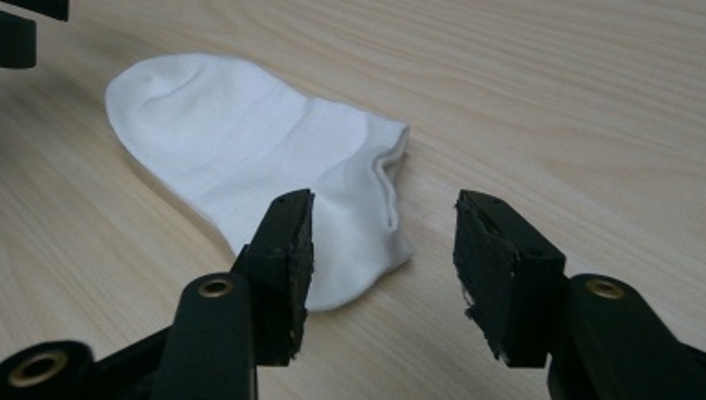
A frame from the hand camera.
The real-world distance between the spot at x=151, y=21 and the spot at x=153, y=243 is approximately 18.1 cm.
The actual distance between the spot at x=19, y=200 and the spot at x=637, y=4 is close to 34.7 cm.
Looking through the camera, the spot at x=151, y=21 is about 27.6 cm away.
